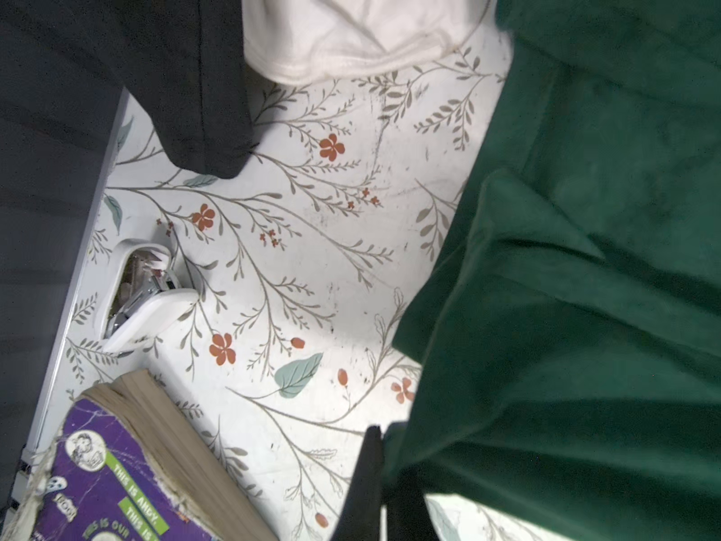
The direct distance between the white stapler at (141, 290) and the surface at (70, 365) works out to 0.10 metres.
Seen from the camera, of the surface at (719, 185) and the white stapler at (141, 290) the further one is the white stapler at (141, 290).
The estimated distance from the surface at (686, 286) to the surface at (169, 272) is 0.25 metres.
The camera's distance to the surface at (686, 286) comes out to 0.11 metres.
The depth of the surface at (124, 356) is 0.20 metres.
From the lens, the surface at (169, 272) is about 0.19 metres away.
